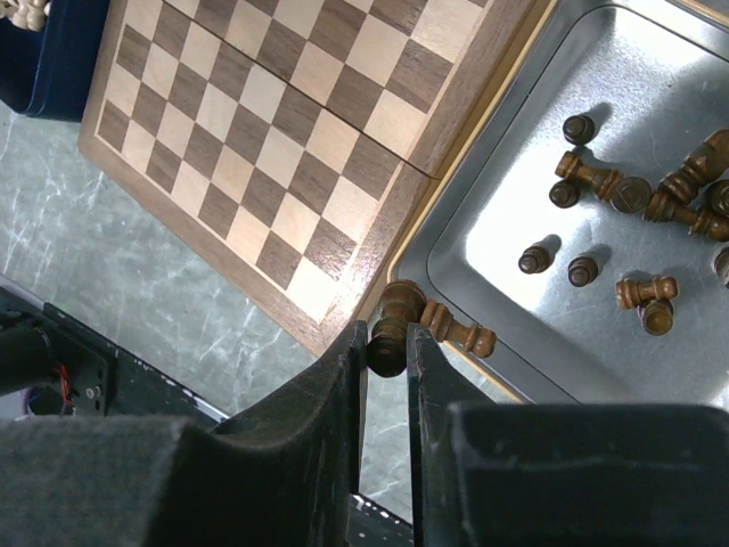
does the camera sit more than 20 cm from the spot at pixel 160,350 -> Yep
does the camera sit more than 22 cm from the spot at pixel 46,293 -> Yep
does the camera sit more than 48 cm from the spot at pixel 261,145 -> Nope
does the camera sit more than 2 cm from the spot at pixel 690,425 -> Yep
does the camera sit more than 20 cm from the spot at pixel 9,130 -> Yep
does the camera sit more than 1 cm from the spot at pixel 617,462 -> Yep
